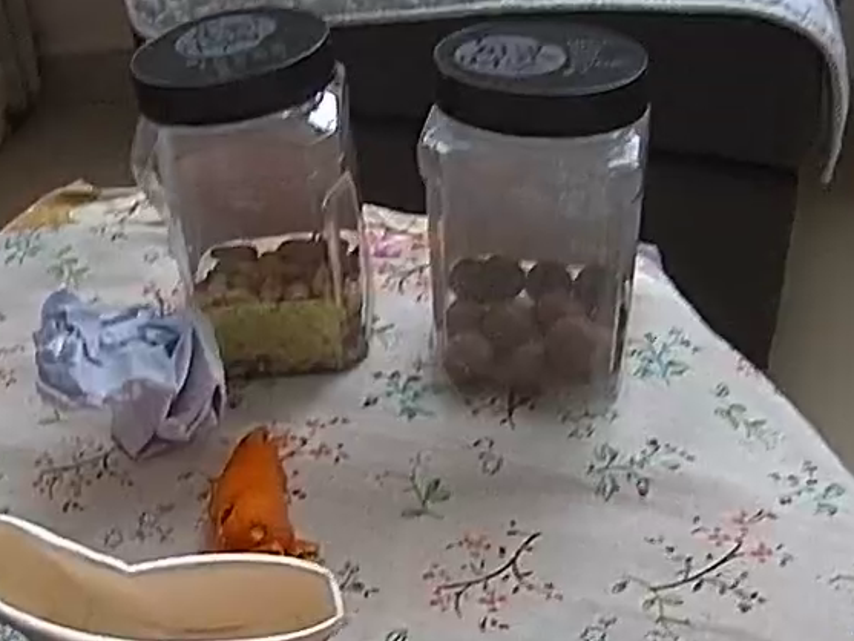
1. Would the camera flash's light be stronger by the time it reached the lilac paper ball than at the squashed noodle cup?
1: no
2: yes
1: no
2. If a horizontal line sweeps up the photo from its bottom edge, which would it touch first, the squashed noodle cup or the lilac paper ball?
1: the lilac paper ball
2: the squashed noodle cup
2: the squashed noodle cup
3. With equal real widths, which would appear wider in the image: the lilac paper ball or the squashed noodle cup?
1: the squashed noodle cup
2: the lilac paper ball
1: the squashed noodle cup
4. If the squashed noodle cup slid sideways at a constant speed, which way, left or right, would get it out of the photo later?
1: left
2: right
2: right
